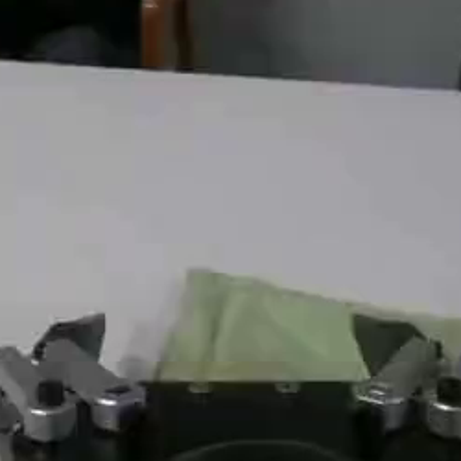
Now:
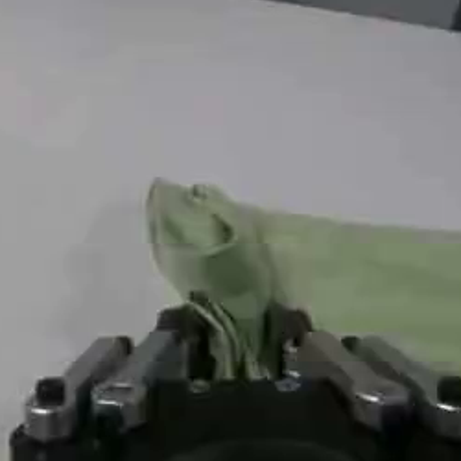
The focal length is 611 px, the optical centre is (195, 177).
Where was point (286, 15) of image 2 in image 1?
[297, 109]
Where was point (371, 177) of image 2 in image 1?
out of view
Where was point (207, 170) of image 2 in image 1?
out of view
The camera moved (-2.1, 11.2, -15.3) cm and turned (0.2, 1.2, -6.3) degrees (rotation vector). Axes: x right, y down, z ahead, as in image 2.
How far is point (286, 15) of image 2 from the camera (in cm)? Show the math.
Match in image 1: (297, 109)
Lens distortion: small
Without the rotation = (297, 109) rotated by (-0.2, -1.2, 6.3) degrees = (291, 122)
Parallax in y = 122 − 15 = 107 px
Pixels from centre = 122 − 177 = -55 px
Depth = (focal length × move down − pixels from centre × move ahead) ÷ parallax = (611 × 11.2 − (-55) × (-15.3)) ÷ 107 = (6843.2 − 841.5) ÷ 107 = 6001.7 ÷ 107 = 56.1 cm
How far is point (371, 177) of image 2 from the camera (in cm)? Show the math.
Match in image 1: out of view, so can't triangulate
Depth by eye ≈ 33.0 cm
